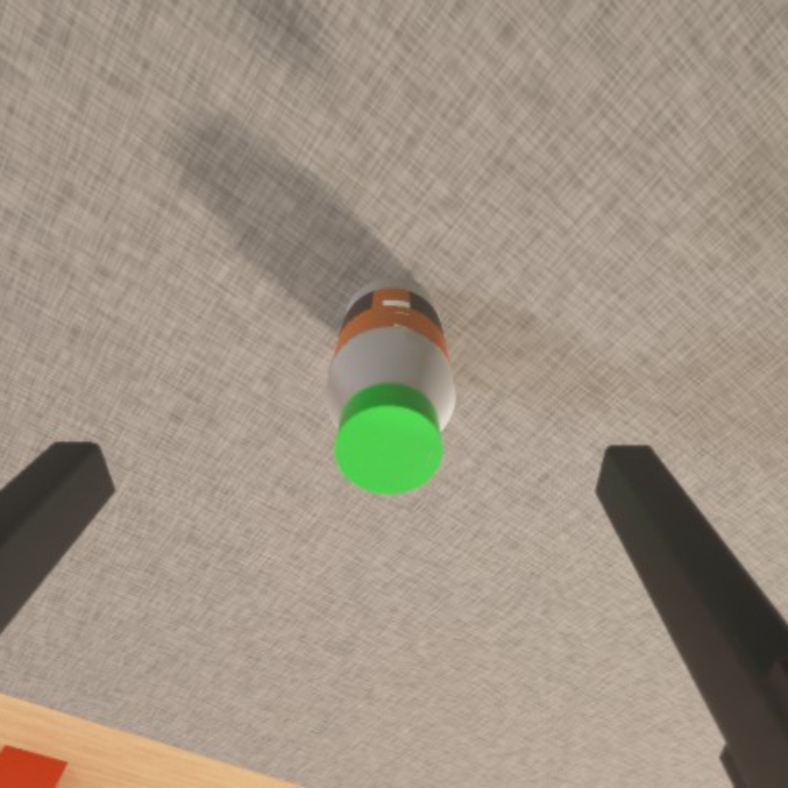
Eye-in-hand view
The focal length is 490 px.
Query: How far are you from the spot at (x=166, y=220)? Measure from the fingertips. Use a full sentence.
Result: Right now, the spot at (x=166, y=220) is 15.2cm from the gripper tips.
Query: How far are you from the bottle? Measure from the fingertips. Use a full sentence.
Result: Right now, the bottle is 3.6cm from the gripper tips.
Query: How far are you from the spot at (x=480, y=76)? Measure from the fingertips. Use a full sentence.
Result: Right now, the spot at (x=480, y=76) is 15.2cm from the gripper tips.
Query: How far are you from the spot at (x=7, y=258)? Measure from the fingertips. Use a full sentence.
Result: Right now, the spot at (x=7, y=258) is 19.6cm from the gripper tips.
